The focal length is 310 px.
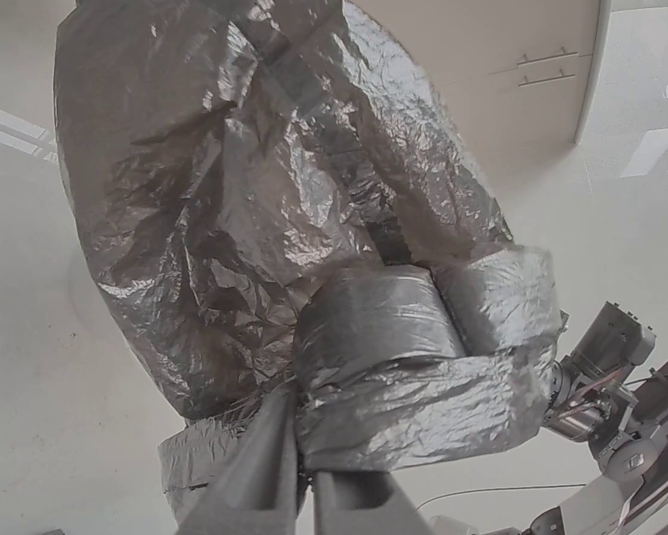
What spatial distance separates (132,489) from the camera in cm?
37.5

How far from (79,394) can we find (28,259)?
0.189m

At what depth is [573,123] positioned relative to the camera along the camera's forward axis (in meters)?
0.782

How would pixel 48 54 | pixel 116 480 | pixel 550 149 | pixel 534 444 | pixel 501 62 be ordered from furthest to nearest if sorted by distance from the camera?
pixel 550 149 > pixel 534 444 > pixel 501 62 > pixel 116 480 > pixel 48 54

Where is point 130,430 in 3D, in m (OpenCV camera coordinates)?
(-0.294, 0.254, 0.386)

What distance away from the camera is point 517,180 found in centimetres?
96.5

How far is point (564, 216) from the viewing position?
881 millimetres

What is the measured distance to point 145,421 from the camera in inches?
16.15

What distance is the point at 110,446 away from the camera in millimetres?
354

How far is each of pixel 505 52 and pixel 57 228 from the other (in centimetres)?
90.7

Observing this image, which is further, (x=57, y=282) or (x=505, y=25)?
(x=505, y=25)

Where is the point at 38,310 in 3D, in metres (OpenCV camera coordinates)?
(-0.356, 0.065, 0.283)

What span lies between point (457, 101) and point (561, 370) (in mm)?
763

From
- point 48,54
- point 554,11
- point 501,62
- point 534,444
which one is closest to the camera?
point 48,54

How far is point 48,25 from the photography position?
0.804 ft

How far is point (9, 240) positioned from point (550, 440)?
1260 millimetres

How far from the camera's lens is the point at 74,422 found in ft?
1.022

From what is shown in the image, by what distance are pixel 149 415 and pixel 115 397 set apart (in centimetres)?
6.9

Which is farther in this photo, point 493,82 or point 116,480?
point 493,82

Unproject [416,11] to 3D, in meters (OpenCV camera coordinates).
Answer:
(0.177, -0.494, 0.489)

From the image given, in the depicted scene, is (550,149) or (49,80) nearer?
(49,80)

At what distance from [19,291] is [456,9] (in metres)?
0.847

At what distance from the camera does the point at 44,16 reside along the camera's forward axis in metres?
0.236
